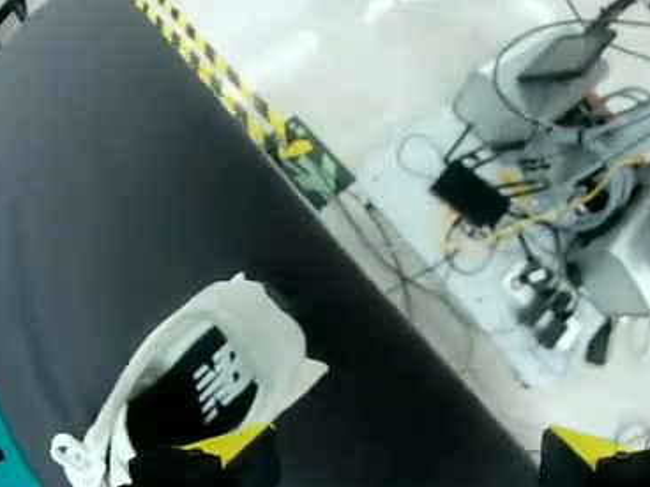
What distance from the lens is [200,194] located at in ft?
0.935

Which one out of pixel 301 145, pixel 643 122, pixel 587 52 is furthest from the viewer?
pixel 301 145

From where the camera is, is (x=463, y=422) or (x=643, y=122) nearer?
(x=463, y=422)

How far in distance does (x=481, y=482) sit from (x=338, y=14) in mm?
1424

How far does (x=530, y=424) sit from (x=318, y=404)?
3.275 feet

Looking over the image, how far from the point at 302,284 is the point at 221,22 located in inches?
54.02

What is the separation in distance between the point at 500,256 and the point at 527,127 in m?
0.345

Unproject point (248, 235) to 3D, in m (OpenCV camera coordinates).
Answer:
(-0.058, -0.007, 0.277)

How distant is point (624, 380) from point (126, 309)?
139.3cm

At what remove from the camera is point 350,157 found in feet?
3.567

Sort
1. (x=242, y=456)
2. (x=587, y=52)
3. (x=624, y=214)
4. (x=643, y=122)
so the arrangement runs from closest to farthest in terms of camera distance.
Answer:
(x=242, y=456), (x=643, y=122), (x=587, y=52), (x=624, y=214)

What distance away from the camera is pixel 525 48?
773 mm

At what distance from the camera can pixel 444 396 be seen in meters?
0.248

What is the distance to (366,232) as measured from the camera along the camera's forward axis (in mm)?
1039

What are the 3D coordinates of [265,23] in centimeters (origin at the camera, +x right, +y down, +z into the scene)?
(-26.3, -81.4, 121.2)

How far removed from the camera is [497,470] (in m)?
0.234

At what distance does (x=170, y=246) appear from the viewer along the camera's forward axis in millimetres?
279

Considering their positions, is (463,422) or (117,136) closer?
(463,422)

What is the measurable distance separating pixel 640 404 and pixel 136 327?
1488 millimetres

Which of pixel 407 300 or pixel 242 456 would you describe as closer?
pixel 242 456

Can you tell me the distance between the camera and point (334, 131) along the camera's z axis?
3.634 feet

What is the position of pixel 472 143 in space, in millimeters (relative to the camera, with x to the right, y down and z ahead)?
(395, -288, 957)

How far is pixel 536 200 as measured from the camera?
0.894 meters
